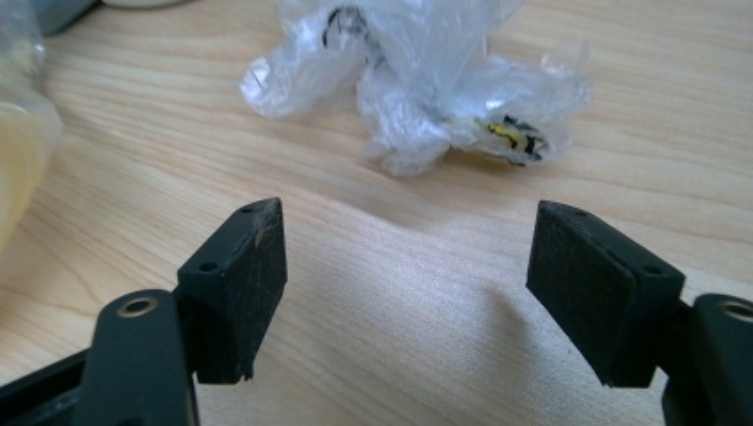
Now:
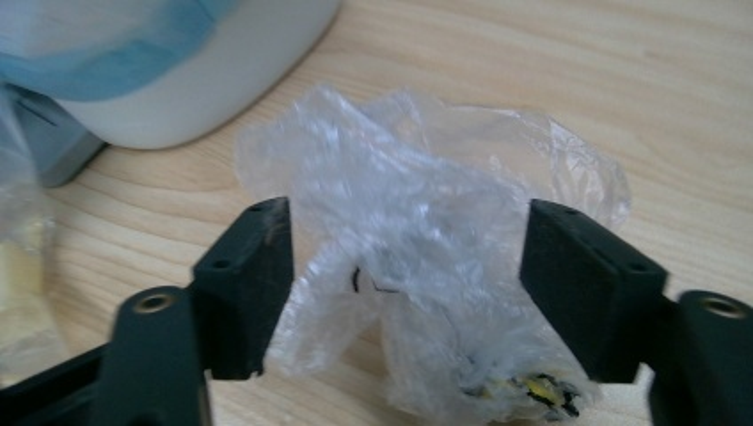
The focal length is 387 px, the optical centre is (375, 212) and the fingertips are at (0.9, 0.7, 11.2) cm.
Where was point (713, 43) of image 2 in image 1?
out of view
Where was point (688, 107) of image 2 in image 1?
out of view
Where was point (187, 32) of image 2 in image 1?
out of view
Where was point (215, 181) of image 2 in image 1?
[206, 30]
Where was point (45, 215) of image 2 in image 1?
[35, 43]
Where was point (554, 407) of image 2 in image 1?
[517, 148]
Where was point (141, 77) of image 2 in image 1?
out of view
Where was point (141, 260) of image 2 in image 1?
[131, 86]
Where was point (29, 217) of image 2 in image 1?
[20, 40]
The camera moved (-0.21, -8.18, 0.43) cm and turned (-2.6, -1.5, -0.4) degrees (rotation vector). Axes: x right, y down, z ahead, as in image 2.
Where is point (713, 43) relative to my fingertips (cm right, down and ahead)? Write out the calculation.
Same point in image 1: out of view, so can't triangulate
Depth ≈ 20.8 cm
Right of the camera ≈ 18.3 cm
Down from the camera ≈ -9.2 cm
From the fingertips = (right, down, depth) - fingertips = (18.3, -9.2, 20.8) - (0.9, 0.7, 11.2) = (17.4, -9.9, 9.6) cm
Between the fingers? no
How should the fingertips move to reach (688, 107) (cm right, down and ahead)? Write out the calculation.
Same point in image 1: out of view, so can't triangulate
Depth ≈ 18.7 cm
Right of the camera ≈ 15.3 cm
Down from the camera ≈ -5.1 cm
From the fingertips = (right, down, depth) - fingertips = (15.3, -5.1, 18.7) - (0.9, 0.7, 11.2) = (14.4, -5.8, 7.5) cm
Between the fingers? no
